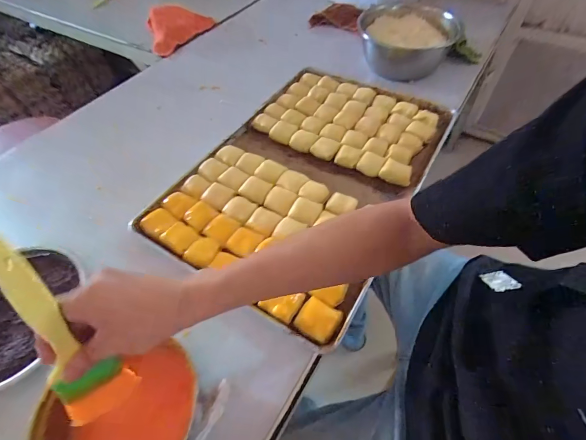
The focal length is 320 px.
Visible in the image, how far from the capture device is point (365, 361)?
39.12 inches

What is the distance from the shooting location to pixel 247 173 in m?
0.61

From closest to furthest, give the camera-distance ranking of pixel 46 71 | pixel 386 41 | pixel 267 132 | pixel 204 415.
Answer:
1. pixel 204 415
2. pixel 267 132
3. pixel 386 41
4. pixel 46 71

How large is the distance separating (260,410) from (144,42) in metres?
1.30

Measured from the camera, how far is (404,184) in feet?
1.95

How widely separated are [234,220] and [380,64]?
55.7 centimetres

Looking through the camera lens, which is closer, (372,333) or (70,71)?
(372,333)

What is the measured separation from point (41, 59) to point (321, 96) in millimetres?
1371

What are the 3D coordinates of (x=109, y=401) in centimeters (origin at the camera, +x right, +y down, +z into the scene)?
(-18.5, 18.2, 33.1)

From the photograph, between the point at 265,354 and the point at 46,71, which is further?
the point at 46,71

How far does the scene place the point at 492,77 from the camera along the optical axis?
127.7 cm

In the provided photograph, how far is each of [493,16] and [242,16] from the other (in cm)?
90.1

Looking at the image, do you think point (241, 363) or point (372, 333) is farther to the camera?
point (372, 333)

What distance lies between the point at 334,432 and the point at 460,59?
0.90m

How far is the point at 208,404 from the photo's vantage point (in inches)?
16.26

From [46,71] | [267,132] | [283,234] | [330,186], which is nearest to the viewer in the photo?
[283,234]

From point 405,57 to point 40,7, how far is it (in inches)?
50.81

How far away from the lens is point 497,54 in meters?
1.22

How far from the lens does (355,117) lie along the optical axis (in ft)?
2.25

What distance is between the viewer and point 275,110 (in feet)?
2.33

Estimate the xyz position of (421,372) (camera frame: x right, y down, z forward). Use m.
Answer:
(0.177, 0.209, 0.440)

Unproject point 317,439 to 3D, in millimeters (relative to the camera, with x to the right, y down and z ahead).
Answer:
(33, 293, 434)

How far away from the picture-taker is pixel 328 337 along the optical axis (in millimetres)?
430
